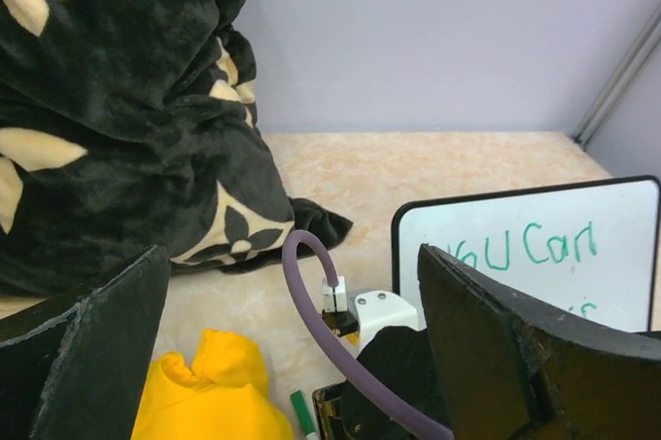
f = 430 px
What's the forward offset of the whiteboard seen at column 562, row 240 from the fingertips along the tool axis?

0.150 m

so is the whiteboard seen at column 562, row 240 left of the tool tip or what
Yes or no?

No

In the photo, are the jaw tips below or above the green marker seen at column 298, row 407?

Above

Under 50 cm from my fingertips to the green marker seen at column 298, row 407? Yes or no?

Yes

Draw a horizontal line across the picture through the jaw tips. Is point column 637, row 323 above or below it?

Below

